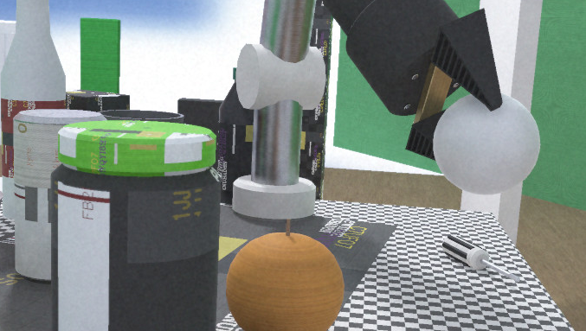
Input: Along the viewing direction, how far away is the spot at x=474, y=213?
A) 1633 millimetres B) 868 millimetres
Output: B
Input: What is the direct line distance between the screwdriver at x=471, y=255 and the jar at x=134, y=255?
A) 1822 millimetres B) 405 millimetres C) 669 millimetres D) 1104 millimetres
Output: B
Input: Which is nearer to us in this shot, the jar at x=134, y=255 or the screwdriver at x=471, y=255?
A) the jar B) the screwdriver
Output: A
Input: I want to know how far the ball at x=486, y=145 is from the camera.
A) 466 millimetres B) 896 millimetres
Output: A
